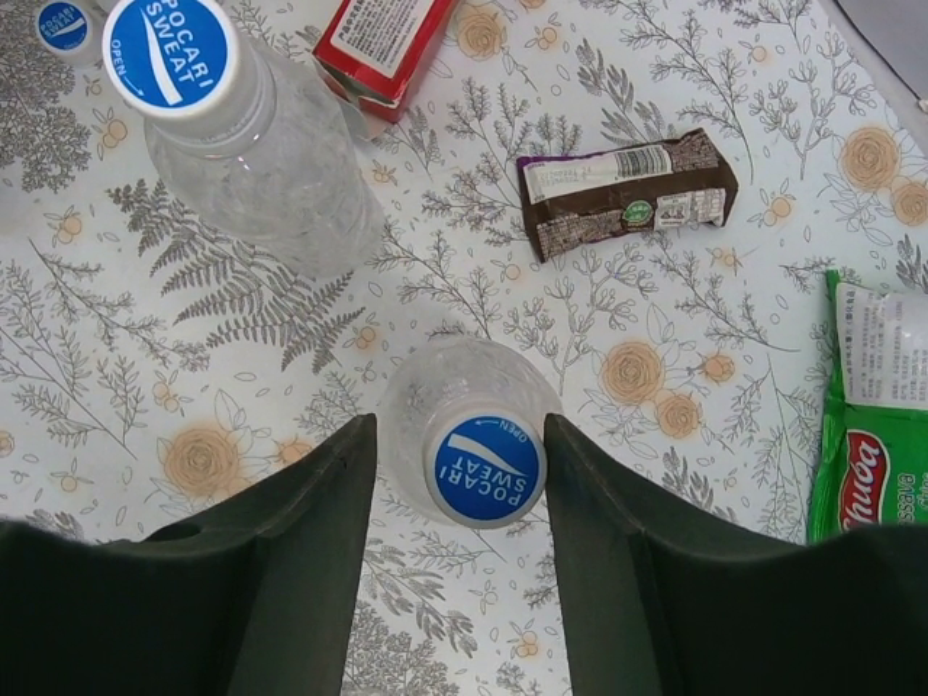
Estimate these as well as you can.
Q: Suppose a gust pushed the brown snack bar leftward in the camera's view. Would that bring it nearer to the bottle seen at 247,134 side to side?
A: Yes.
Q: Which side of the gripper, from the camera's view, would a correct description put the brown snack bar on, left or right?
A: Right.
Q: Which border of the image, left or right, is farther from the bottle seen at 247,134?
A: Right.
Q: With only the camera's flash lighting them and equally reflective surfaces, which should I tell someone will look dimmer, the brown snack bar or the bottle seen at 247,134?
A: The brown snack bar.
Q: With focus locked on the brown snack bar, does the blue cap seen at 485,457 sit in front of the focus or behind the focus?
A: In front of the focus.
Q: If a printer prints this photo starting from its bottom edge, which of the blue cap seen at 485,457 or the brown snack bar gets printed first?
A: The blue cap.
